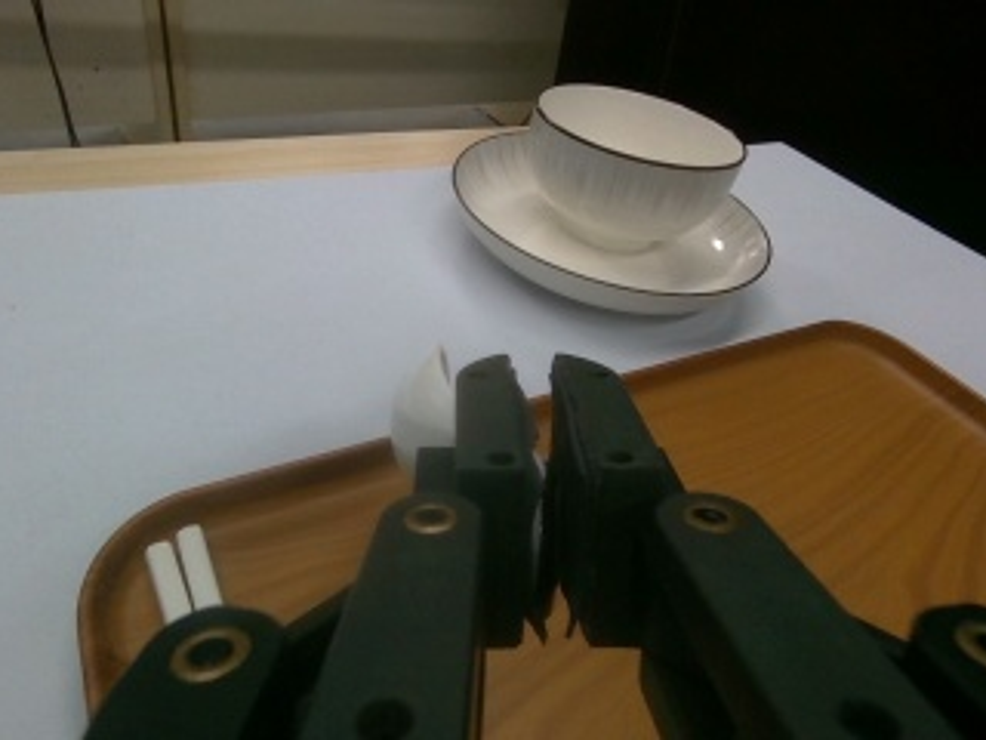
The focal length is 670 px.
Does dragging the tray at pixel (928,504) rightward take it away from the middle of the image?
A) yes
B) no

A

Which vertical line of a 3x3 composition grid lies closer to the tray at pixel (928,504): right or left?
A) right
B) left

A

